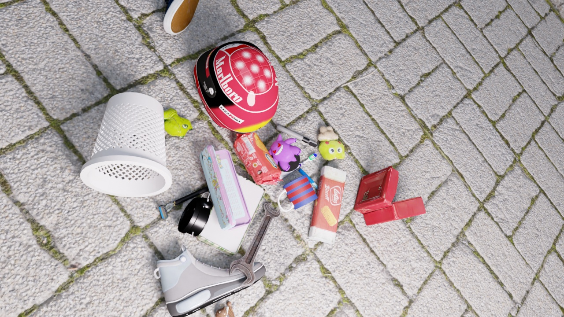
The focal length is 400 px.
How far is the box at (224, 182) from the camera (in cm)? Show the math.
Edge pixels: (211, 145), (236, 226)
Physical span ≈ 21.6 cm
Span in the image = sqrt((236 - 211)^2 + (226 - 145)^2) = 85 px
Distance from the camera = focal length * physical span / span in the image = 400 * 21.6 / 85 = 101.6 cm
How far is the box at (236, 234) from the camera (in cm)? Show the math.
Edge pixels: (250, 180), (215, 248)
Physical span ≈ 20.3 cm
Span in the image = sqrt((250 - 215)^2 + (248 - 180)^2) = 76 px
Distance from the camera = focal length * physical span / span in the image = 400 * 20.3 / 76 = 106.8 cm
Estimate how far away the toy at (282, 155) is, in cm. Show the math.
Edge pixels: (280, 134), (281, 170)
Physical span ≈ 10.2 cm
Span in the image = sqrt((281 - 280)^2 + (170 - 134)^2) = 36 px
Distance from the camera = focal length * physical span / span in the image = 400 * 10.2 / 36 = 113.3 cm
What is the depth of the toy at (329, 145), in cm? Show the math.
Edge pixels: (329, 125), (329, 160)
Physical span ≈ 11.1 cm
Span in the image = 160 - 125 = 35 px
Distance from the camera = focal length * physical span / span in the image = 400 * 11.1 / 35 = 126.9 cm
